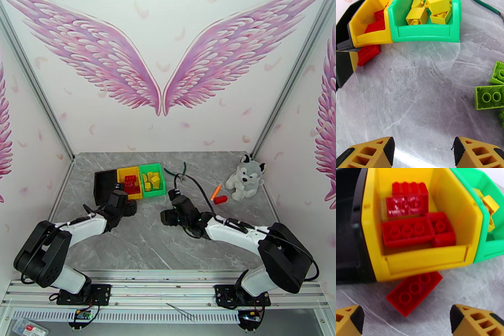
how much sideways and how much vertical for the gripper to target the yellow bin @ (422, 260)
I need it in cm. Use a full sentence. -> Lining the jaws up with the yellow bin @ (422, 260) requires a translation of 1.2 cm to the right and 2.6 cm up.
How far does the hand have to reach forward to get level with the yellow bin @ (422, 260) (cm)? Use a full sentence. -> The forward distance from the fingertips along the gripper's pointing direction to the yellow bin @ (422, 260) is 4.2 cm.
